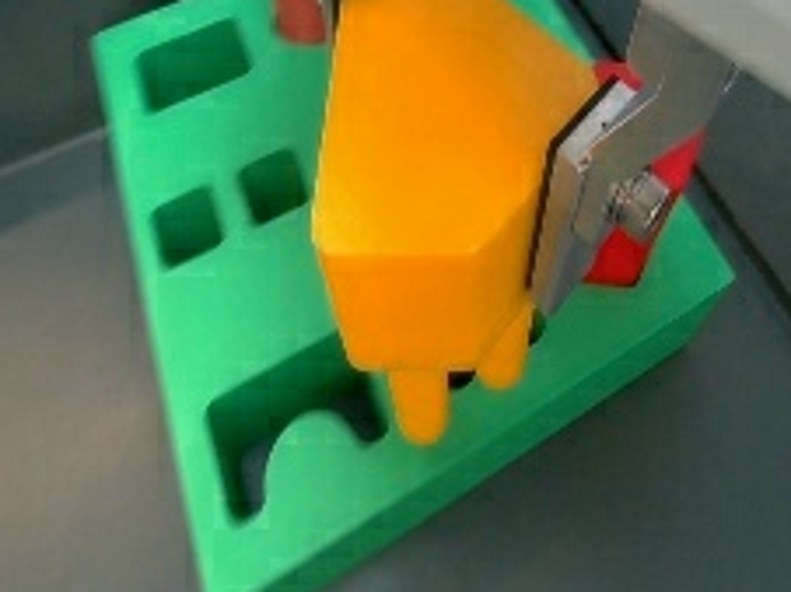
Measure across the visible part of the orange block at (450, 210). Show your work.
Physical size ≈ 4.5 cm
Opposite edges: (319, 176), (529, 231)
Size in pixels = √((529 - 319)² + (231 - 176)²) = 217 px
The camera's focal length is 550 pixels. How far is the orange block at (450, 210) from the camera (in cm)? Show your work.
Distance from the camera = focal length · physical size / size in pixels = 550 · 4.5 / 217 = 11.4 cm
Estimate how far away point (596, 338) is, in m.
0.22
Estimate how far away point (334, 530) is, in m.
0.19
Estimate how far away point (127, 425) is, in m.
0.25
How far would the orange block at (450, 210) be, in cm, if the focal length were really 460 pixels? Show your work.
Distance from the camera = focal length · physical size / size in pixels = 460 · 4.5 / 217 = 9.5 cm
